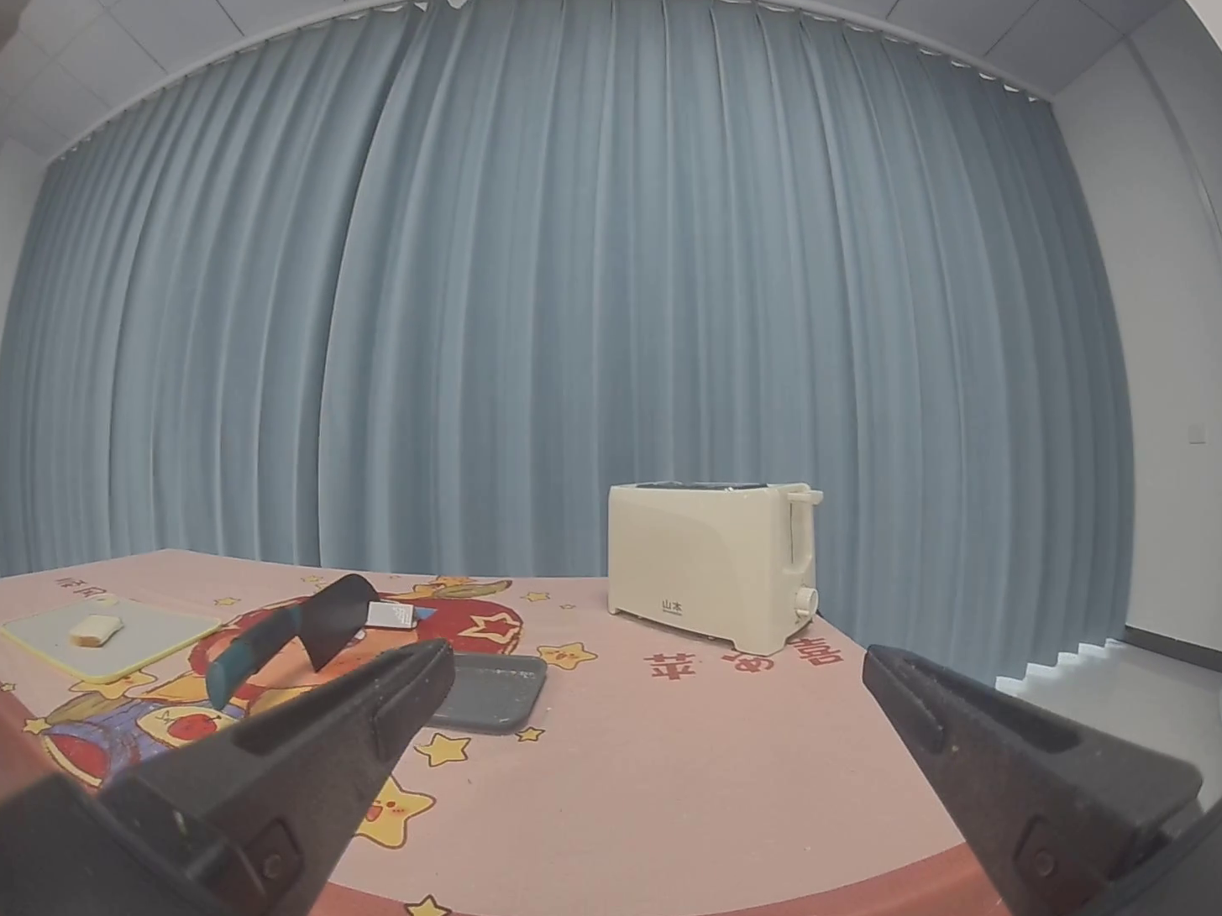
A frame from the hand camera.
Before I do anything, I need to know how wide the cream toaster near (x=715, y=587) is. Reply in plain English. Side to side, the width of the cream toaster near (x=715, y=587) is about 15.7 centimetres.
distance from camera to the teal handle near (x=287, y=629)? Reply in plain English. The teal handle near (x=287, y=629) has a depth from the camera of 26.9 centimetres.
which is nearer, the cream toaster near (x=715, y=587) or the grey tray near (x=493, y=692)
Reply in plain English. Of the grey tray near (x=493, y=692) and the cream toaster near (x=715, y=587), the one nearer the lens is the grey tray.
